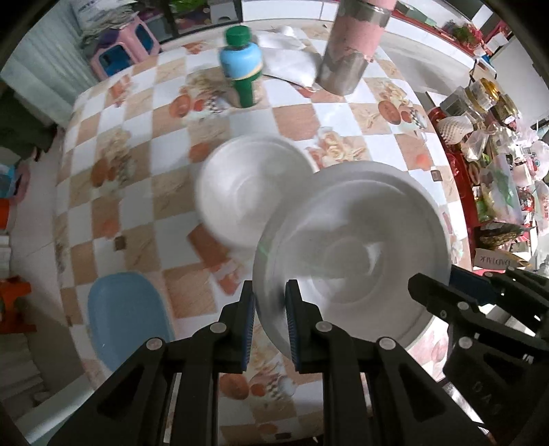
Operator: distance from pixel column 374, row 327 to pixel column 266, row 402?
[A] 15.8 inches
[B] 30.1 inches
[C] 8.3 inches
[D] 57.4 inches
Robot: [C]
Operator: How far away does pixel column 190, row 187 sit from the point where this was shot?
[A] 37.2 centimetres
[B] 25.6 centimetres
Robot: [B]
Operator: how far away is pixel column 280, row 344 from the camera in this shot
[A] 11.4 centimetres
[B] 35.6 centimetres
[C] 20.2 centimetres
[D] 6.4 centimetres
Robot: [A]
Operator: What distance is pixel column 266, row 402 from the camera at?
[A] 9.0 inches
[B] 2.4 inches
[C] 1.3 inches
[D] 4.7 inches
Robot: [A]
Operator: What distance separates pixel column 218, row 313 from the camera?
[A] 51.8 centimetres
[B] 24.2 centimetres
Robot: [B]
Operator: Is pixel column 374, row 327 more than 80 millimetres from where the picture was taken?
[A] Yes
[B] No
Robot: [A]
